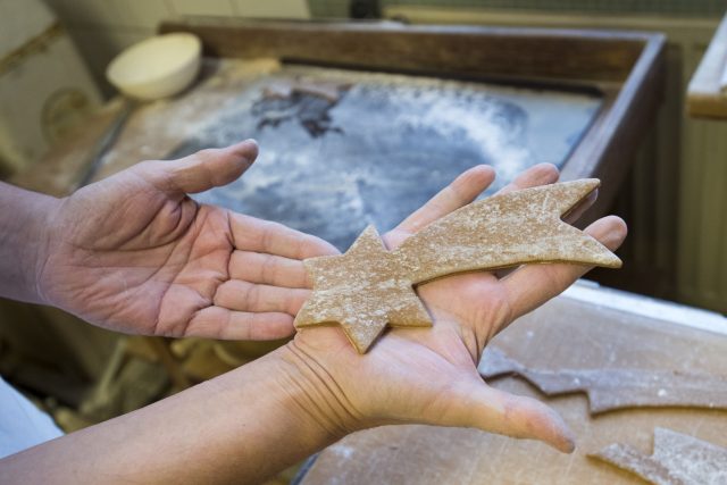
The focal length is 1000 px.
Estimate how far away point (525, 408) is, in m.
0.43
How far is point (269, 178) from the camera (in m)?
0.71
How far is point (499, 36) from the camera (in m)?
0.73
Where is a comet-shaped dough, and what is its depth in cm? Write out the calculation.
Position in the image: (445, 253)
Edge pixels: (295, 317), (598, 185)
Span in pixels = sqrt((598 - 295)^2 + (317 - 185)^2) = 331 px
Physical span: about 16.5 cm
Depth = focal length * physical span / span in pixels = 1000 * 16.5 / 331 = 49.8 cm
